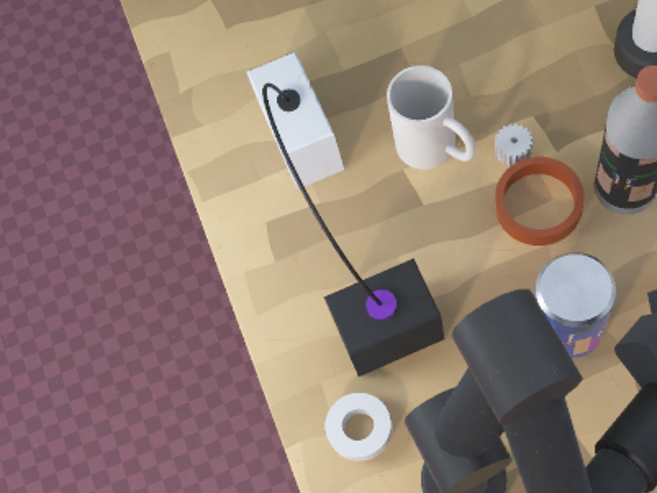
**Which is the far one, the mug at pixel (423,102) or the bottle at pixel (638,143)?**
It would be the mug.

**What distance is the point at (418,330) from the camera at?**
That's 39.4 inches.

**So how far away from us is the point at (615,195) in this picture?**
41.4 inches, roughly.

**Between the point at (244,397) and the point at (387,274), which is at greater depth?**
the point at (244,397)

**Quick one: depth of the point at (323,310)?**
43.0 inches or so.

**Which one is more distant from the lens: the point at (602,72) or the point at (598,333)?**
Looks like the point at (602,72).

